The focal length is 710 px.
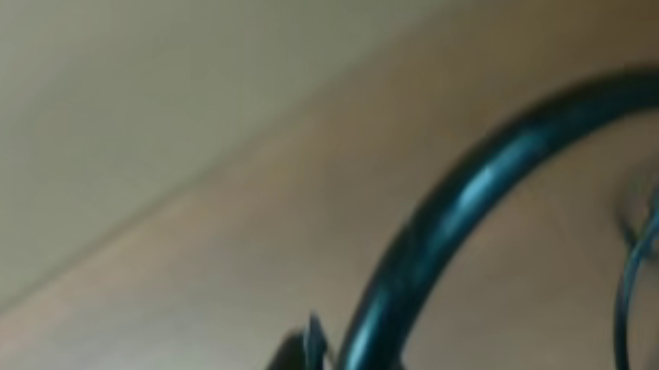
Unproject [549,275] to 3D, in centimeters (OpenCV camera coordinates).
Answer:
(15.0, 6.1, 48.4)

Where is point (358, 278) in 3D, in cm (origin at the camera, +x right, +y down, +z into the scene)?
(2.2, 6.9, 54.3)

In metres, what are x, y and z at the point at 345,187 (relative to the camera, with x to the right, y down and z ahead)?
(0.013, 0.001, 0.574)

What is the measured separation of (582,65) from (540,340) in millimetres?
205

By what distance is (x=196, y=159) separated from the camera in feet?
2.04

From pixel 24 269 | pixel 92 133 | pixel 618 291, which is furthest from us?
pixel 24 269

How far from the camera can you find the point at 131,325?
2.037 ft

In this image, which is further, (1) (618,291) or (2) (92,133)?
(2) (92,133)

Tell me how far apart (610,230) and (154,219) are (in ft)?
1.27

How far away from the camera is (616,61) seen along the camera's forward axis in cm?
51.1

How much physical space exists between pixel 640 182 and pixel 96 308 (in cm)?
46.4

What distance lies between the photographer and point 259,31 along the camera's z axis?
522 mm

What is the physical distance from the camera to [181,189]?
0.64 meters

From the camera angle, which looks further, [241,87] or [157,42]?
[241,87]

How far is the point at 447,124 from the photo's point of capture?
55.3 centimetres

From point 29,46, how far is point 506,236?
34.9cm

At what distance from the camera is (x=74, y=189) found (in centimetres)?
59.0

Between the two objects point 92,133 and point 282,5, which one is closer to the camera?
point 282,5

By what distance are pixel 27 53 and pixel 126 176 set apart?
167 mm

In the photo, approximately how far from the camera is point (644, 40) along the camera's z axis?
50.6 cm

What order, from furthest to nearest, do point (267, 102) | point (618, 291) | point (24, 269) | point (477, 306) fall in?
point (24, 269) > point (267, 102) > point (477, 306) > point (618, 291)

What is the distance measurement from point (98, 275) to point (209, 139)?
169mm

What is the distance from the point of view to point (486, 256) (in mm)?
507
